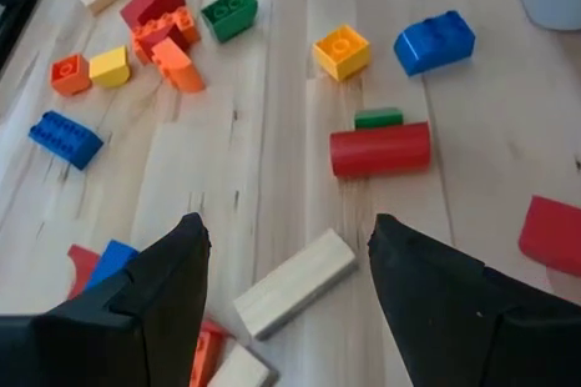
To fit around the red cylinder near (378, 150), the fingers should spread 2.9 centimetres.
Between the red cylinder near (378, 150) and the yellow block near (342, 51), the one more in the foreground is the red cylinder.
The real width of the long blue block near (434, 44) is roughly 3.7 centimetres.
